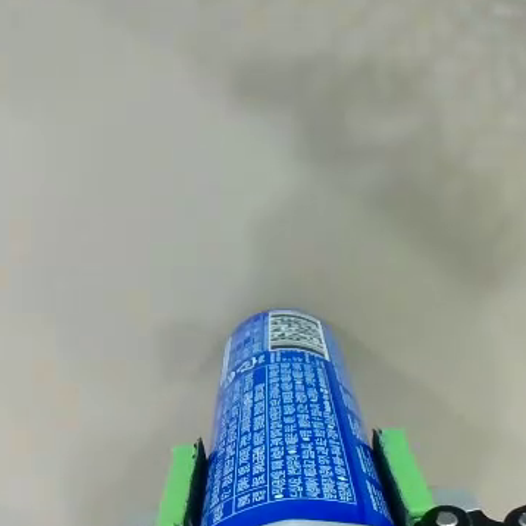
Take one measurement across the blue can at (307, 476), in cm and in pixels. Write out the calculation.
True size ≈ 4.5 cm
Opposite edges: (206, 476), (378, 476)
Size in pixels = 378 - 206 = 172 px
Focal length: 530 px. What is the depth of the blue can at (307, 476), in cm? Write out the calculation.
Depth = focal length · true size / size in pixels = 530 · 4.5 / 172 = 13.9 cm
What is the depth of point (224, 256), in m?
0.232
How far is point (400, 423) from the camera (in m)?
0.249
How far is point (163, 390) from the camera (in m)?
0.249
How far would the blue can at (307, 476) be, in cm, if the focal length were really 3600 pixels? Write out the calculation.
Depth = focal length · true size / size in pixels = 3600 · 4.5 / 172 = 94.2 cm
